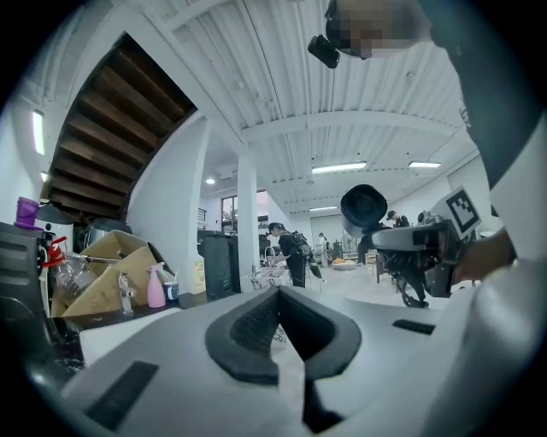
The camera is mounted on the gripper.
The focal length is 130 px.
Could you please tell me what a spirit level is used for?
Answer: A spirit level is used to check whether a surface is perfectly horizontal or vertical.
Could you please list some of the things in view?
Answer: Staircase, cardboard box, pink spray bottle, people, ceiling lights
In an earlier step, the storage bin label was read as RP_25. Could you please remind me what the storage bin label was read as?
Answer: The storage bin label was read as RP_25.
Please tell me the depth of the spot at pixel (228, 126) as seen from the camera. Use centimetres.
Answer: 140.2
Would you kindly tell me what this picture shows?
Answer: It shows a fisheye view of a bright white indoor workspace, with a gripper in the foreground and several people around the room.
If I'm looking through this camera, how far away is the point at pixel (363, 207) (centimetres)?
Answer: 19.7
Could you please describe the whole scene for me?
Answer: A wide fisheye view looks out over a large white room with a ribbed ceiling and bright strip lights. A wooden staircase rises at the upper left above a cardboard box and a pink spray bottle, while a person in dark clothing stands near the middle. On the right, someone close to the camera is beside a dark handheld device with a black and white square marker.
